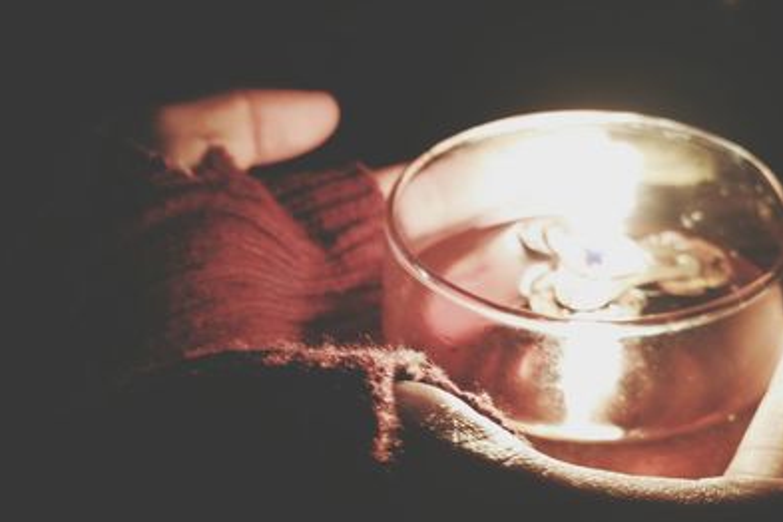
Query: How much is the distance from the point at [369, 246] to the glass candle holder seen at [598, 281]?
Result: roughly 7.6 cm
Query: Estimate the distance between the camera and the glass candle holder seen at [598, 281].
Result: roughly 32.5 cm
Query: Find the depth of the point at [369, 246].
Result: roughly 38.3 cm
